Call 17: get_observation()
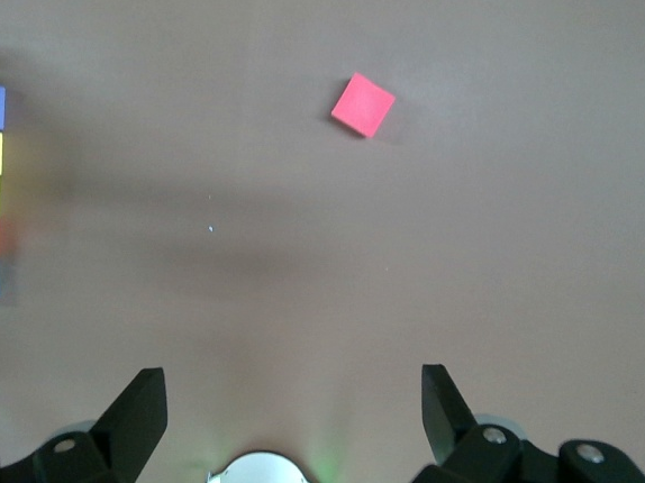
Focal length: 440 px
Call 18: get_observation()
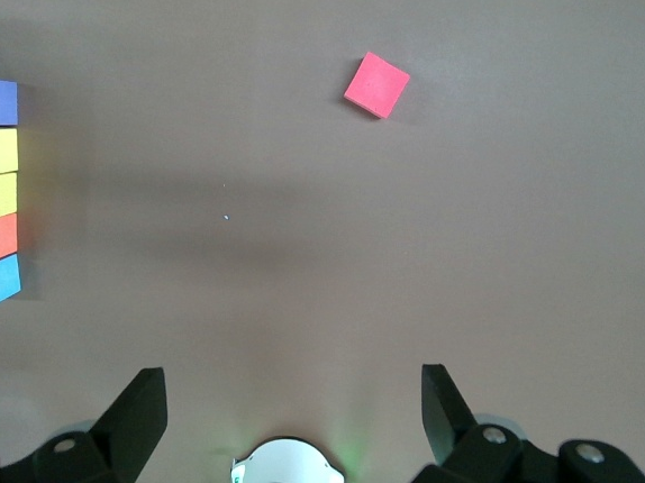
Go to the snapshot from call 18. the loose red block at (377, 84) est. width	6.1 centimetres
